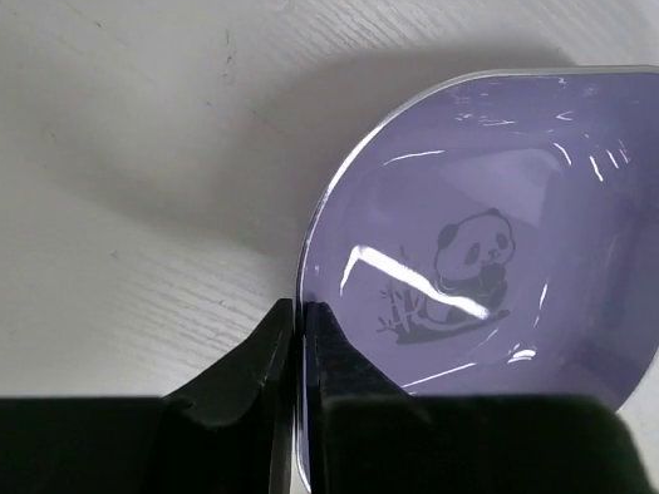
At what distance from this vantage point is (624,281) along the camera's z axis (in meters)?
0.180

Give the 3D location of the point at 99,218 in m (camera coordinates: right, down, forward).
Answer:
(-0.067, -0.008, 0.143)

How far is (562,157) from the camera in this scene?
0.536 feet

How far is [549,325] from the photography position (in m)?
0.192

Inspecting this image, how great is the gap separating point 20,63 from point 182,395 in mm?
101

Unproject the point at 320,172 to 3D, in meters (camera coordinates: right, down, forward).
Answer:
(-0.003, -0.023, 0.153)

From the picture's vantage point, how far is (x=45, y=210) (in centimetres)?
13.8

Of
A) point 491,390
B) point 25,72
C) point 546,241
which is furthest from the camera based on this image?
point 491,390

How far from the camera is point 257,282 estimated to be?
0.163 m

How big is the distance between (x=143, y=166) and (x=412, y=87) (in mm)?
82

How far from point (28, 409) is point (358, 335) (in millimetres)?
145

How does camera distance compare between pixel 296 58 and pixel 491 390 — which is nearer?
pixel 296 58

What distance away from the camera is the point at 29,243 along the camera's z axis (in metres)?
0.141

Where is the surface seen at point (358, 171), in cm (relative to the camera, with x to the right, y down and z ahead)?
(0.9, -2.3, 15.0)

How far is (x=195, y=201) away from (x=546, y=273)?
127 millimetres

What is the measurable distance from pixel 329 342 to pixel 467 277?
84 mm

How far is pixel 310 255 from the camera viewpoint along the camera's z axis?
157 mm

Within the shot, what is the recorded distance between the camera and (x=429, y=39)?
0.144 metres

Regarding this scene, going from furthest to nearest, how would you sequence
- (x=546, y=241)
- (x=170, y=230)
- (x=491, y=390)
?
(x=491, y=390), (x=546, y=241), (x=170, y=230)

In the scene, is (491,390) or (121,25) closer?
(121,25)

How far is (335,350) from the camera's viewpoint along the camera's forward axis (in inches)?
3.97

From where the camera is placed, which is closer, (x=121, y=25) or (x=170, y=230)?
(x=121, y=25)

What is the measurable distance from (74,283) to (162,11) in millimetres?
83
